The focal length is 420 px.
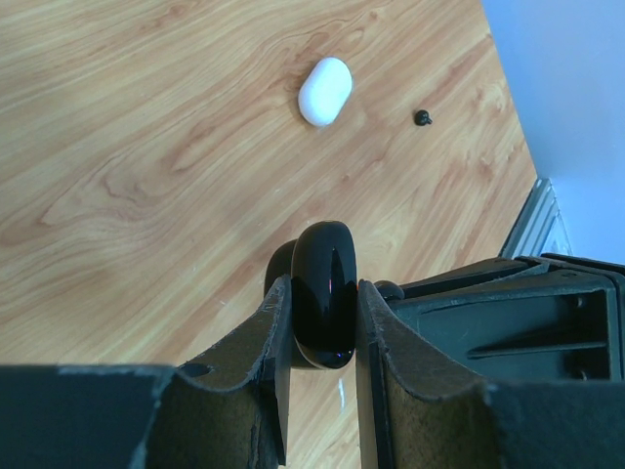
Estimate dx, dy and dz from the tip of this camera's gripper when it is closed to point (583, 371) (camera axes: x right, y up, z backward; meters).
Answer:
(0.098, -0.033, -0.006)

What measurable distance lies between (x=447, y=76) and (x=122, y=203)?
0.44 metres

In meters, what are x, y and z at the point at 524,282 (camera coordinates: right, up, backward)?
(0.079, -0.018, -0.153)

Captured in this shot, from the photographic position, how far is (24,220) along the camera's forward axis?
0.23 m

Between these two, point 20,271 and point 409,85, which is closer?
point 20,271

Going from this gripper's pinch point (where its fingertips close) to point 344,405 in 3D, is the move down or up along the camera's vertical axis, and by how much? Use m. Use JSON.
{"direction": "down", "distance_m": 0.139}

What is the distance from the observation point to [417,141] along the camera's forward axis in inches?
19.01

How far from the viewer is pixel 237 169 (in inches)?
12.73

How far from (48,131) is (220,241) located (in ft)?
0.41

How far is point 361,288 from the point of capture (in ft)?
0.45

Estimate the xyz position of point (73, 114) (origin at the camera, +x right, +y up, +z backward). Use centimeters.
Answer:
(-13.9, 7.0, -25.2)

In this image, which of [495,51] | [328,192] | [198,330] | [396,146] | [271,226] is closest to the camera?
[198,330]

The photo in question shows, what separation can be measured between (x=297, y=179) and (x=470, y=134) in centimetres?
32.0

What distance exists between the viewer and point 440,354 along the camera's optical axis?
0.282 ft

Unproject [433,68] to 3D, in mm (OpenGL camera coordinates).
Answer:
(148, 203, -513)

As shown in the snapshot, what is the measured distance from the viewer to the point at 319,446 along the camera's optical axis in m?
0.36

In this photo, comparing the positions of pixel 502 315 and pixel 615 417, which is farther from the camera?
pixel 502 315

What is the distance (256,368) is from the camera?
7.7 cm

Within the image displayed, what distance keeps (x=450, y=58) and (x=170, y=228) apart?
1.439 ft

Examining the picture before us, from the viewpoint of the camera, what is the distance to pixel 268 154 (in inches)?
13.49

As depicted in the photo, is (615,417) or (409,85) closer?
(615,417)

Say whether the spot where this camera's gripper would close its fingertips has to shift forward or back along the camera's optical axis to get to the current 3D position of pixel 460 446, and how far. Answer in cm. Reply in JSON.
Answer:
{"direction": "back", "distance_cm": 10.6}

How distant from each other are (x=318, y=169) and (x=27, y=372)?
353mm

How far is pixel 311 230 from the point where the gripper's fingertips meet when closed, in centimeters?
2.1

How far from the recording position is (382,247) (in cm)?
43.3

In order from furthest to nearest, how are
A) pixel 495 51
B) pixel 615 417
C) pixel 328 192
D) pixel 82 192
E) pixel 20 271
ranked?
pixel 495 51
pixel 328 192
pixel 82 192
pixel 20 271
pixel 615 417

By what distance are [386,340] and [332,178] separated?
30.7 centimetres
